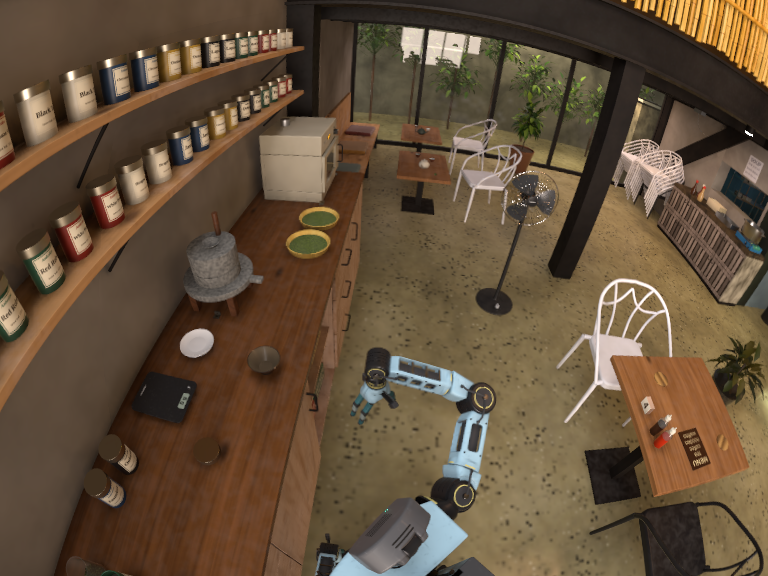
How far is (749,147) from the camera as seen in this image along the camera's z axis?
110.53 inches

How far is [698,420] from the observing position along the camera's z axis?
1.25 m

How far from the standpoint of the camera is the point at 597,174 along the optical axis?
8.375ft

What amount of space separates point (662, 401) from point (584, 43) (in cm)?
232.8

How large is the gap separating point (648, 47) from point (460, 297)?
2.61m

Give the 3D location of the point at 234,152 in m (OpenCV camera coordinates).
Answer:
(-0.804, -0.729, 1.743)

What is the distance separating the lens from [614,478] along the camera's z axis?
1734 millimetres

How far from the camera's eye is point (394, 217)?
152.38 inches

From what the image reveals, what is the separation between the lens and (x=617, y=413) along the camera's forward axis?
2129 millimetres

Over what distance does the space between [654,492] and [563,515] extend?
0.74 meters

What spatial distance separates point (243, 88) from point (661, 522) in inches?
122.59

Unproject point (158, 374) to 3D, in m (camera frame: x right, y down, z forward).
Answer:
(-0.806, 0.309, 1.098)

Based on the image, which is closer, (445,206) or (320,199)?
(320,199)

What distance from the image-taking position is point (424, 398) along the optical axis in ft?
7.24

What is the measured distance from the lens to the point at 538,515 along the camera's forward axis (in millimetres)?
1617

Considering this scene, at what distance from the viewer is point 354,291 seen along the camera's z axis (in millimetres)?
2920

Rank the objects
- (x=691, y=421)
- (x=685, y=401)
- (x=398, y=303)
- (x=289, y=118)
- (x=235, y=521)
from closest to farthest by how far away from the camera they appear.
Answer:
(x=235, y=521) < (x=691, y=421) < (x=685, y=401) < (x=289, y=118) < (x=398, y=303)

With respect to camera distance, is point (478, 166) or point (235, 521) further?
point (478, 166)

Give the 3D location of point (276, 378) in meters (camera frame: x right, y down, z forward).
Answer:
(-0.367, 0.309, 1.175)

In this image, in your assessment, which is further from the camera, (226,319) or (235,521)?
(226,319)

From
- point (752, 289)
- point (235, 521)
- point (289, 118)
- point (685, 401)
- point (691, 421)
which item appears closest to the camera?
point (235, 521)

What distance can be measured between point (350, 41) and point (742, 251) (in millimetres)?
5968

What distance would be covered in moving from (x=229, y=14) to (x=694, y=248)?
5.66 meters
